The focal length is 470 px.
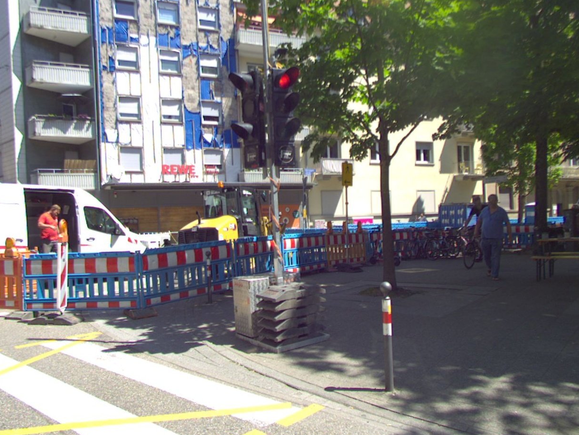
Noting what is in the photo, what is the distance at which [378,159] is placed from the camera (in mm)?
8901

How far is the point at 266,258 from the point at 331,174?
2193cm

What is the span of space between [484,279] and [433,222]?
24017mm

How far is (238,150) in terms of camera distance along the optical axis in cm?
2856

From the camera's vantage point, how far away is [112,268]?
25.3 ft

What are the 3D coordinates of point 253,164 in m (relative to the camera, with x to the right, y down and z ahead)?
(-2.36, -3.31, 30.44)

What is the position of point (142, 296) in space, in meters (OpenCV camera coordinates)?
(-3.30, 1.72, 10.36)

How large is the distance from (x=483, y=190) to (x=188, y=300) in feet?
110

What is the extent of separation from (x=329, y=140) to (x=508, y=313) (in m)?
25.6

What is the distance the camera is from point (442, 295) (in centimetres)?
840

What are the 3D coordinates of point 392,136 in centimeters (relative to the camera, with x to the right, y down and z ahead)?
(176, -135, 831)

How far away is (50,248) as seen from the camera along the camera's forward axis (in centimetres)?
1111

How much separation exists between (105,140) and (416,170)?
69.6ft

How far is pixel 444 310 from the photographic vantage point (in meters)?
7.23

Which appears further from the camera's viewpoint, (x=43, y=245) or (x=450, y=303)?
(x=43, y=245)

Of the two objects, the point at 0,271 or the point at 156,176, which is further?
the point at 156,176

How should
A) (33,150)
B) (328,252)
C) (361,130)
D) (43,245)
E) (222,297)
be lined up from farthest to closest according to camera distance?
(33,150), (328,252), (43,245), (222,297), (361,130)

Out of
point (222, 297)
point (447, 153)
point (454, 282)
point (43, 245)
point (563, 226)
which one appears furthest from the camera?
point (447, 153)

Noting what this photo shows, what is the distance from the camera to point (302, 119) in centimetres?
525

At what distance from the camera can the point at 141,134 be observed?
25964 mm

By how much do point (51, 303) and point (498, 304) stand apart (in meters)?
8.44

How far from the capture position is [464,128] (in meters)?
15.9

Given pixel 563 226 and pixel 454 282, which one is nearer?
pixel 454 282
